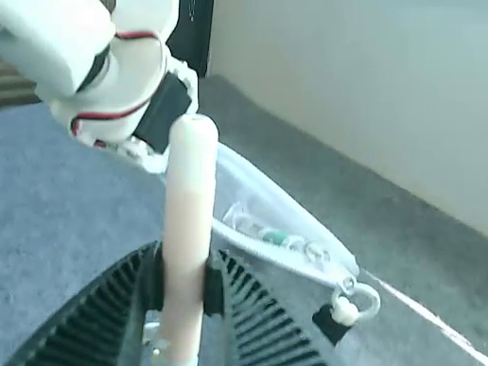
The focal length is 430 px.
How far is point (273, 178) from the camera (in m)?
0.512
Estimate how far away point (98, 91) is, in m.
0.178
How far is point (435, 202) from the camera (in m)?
0.494
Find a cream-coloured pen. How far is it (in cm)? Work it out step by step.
Position in the image: (187, 203)
Edges: (162, 255), (207, 260)
Apparent span = √((207 − 162)² + (260 − 255)²) = 45 px
True span ≈ 1.2 cm
Distance from the camera = focal length × true span ÷ apparent span = 430 × 1.2 ÷ 45 = 11.5 cm
